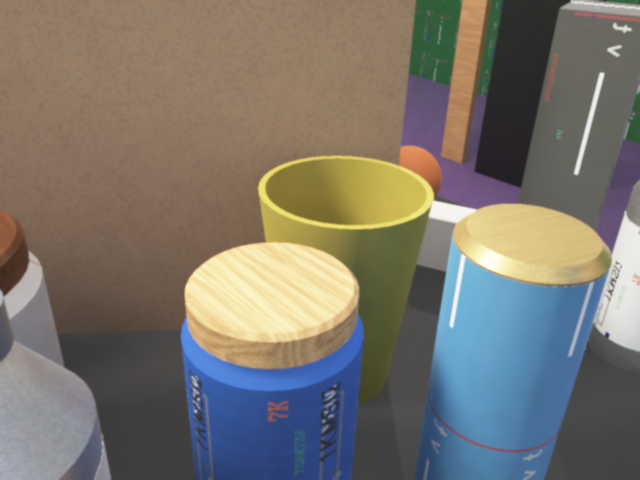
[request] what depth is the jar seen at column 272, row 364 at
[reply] 7.6 in
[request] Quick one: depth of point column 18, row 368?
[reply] 6.2 in
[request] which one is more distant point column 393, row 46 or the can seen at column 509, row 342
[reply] Point column 393, row 46
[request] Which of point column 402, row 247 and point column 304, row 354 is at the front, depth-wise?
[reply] Point column 304, row 354
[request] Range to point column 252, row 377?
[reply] 7.7 in
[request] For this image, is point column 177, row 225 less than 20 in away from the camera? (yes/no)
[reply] Yes
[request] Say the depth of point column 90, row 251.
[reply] 13.2 in
